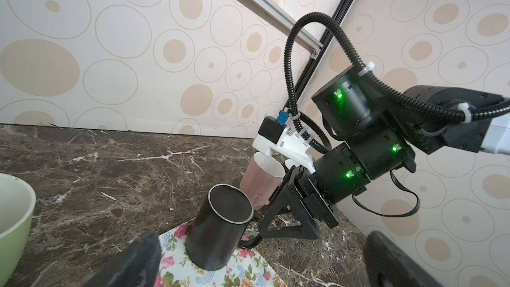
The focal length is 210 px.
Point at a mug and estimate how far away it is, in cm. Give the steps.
Location: (218, 228)
Opposite edges: (196, 215), (239, 240)
Size in pixels = sqrt((239 - 196)^2 + (240 - 215)^2) = 50 px
Physical size ≈ 7.5 cm
Distance = focal length * physical size / size in pixels = 210 * 7.5 / 50 = 31.5 cm
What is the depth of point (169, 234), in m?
0.34
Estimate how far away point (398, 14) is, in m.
0.71
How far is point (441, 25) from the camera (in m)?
0.63
